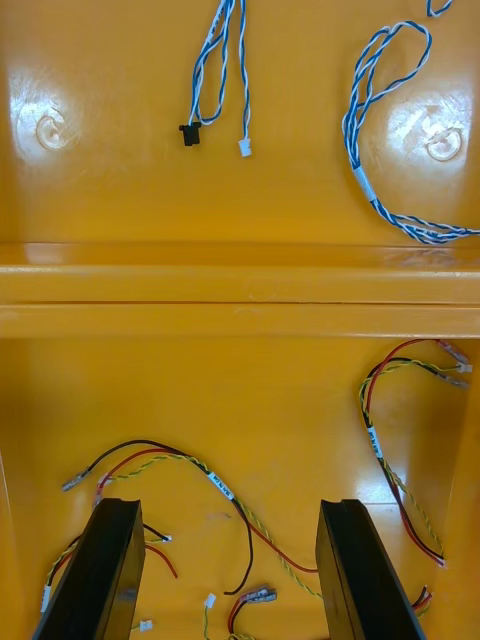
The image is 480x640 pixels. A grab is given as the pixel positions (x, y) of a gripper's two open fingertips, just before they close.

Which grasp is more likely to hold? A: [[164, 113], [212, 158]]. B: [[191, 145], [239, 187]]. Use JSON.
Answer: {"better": "A", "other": "finger_hits_object"}

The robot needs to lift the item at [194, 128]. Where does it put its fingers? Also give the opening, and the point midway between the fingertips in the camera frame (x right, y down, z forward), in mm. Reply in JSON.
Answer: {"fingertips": [[147, 111], [232, 153]], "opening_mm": 47, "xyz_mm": [-21, -96, 202]}

